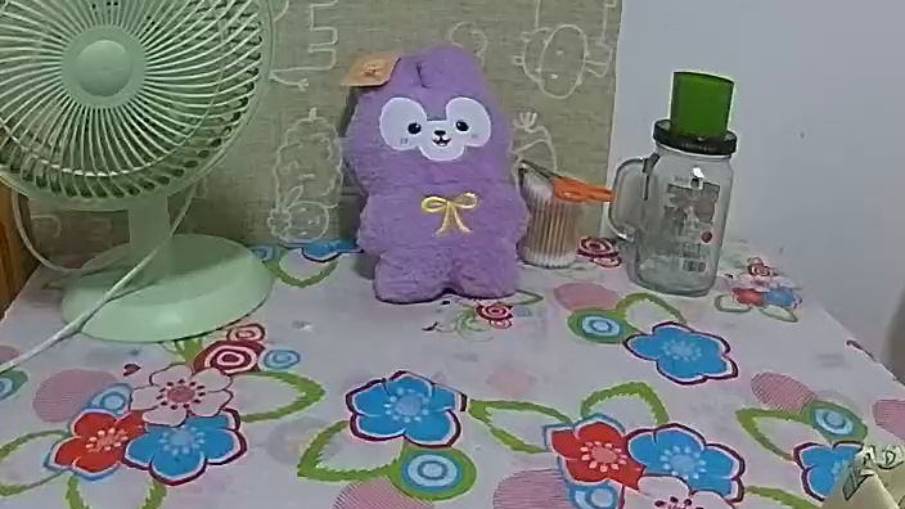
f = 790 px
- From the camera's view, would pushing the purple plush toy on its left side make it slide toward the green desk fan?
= no
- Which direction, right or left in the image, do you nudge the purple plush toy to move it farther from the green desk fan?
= right
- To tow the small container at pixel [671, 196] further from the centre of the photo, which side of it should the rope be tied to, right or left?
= right
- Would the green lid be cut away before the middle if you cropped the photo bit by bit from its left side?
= no
